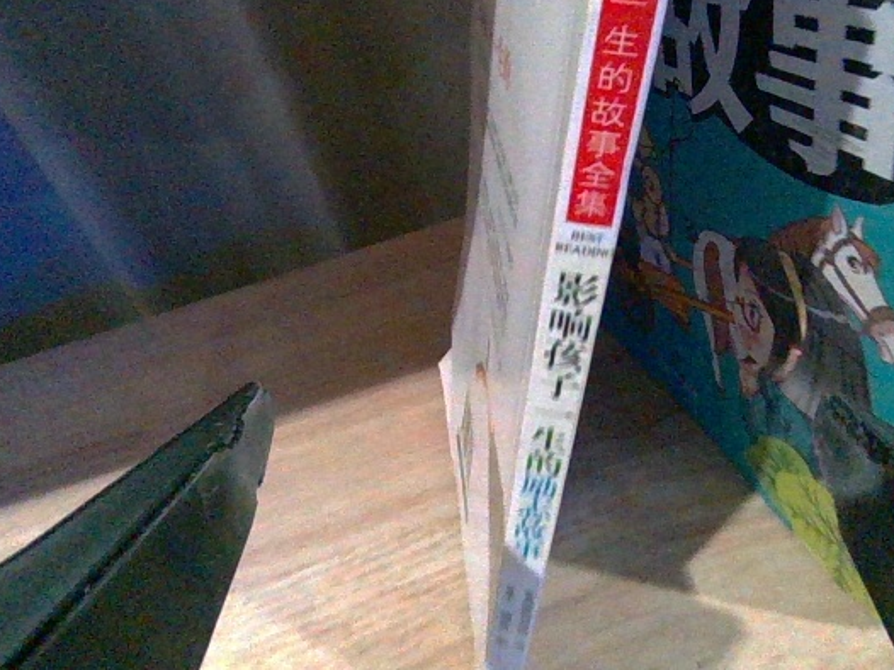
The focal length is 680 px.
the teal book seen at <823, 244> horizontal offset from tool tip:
Right: 6.0 cm.
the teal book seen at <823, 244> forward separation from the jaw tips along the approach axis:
4.3 cm.
